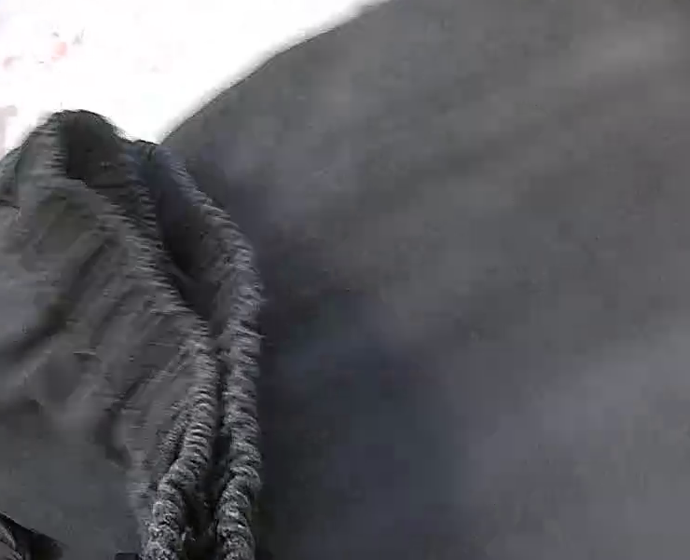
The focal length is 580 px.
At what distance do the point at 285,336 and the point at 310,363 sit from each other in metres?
0.01

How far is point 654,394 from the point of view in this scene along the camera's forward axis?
0.460ft

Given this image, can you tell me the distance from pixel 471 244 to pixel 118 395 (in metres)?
0.12

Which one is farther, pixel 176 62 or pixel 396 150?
pixel 176 62

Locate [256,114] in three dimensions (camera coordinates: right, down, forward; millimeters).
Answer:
(-36, -75, 250)

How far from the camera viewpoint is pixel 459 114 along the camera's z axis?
0.20 meters

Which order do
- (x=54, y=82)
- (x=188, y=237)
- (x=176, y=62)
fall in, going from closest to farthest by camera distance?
(x=188, y=237) → (x=176, y=62) → (x=54, y=82)

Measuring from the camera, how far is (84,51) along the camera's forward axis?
41.1 cm

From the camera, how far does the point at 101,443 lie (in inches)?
5.53

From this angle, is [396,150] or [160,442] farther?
[396,150]

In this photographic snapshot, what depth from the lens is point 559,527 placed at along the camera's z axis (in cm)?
14.0

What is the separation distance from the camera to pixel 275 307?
21.1cm

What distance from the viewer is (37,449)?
156mm

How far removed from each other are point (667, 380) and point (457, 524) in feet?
0.24

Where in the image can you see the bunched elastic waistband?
(207,401)

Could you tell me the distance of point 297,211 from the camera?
22.1 centimetres

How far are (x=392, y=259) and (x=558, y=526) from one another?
10.0cm

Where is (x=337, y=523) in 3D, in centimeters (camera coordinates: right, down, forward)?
(-0.1, 7.5, 16.9)
